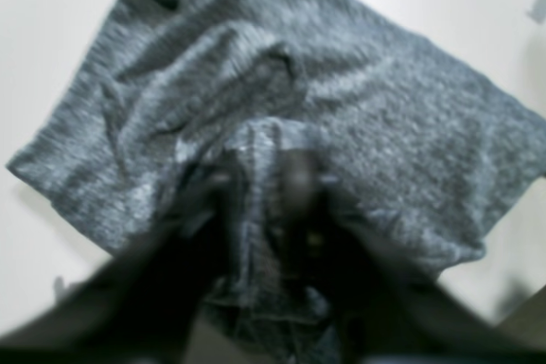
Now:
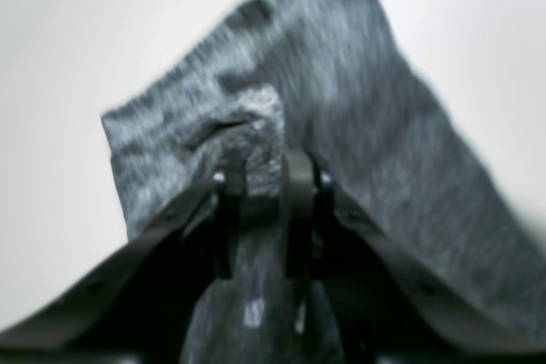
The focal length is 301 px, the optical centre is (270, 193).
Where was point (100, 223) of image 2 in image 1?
out of view
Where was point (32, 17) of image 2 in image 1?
out of view
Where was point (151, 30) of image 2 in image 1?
[61, 40]
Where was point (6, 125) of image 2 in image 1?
out of view
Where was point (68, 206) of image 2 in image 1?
out of view
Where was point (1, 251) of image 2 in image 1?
out of view
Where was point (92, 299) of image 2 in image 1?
on the gripper
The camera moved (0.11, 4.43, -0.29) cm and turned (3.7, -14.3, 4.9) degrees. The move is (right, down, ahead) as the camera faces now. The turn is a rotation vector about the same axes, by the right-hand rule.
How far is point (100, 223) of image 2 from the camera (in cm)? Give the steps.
Same point in image 1: out of view, so can't triangulate
Depth by eye ≈ 19.2 cm
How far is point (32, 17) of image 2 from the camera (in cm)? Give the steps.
Same point in image 1: out of view, so can't triangulate
Depth by eye ≈ 24.7 cm
